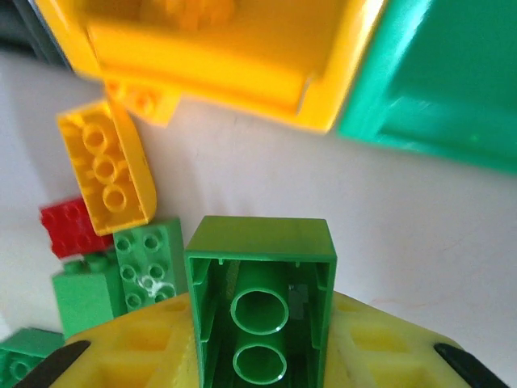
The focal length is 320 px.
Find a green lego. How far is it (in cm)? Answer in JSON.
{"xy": [261, 274], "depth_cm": 7.7}
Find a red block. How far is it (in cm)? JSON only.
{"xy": [65, 220], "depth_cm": 17.1}
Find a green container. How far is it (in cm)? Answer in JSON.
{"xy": [415, 70], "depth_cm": 15.2}
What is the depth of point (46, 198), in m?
0.19
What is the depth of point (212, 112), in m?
0.17
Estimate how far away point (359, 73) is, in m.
0.11
